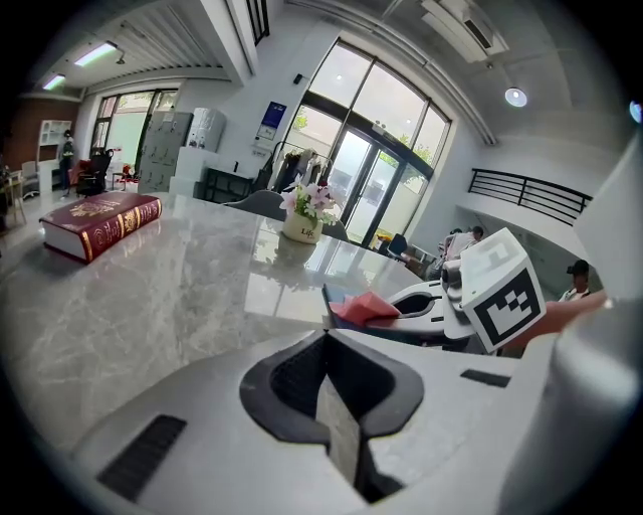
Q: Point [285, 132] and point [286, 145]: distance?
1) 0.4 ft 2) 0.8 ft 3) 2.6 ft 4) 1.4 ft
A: 2)
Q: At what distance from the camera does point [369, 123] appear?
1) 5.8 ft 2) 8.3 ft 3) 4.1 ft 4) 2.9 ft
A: 2)
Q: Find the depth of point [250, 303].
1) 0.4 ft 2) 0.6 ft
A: 2)
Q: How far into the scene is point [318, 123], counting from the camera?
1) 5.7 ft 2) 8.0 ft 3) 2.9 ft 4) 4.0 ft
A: 2)
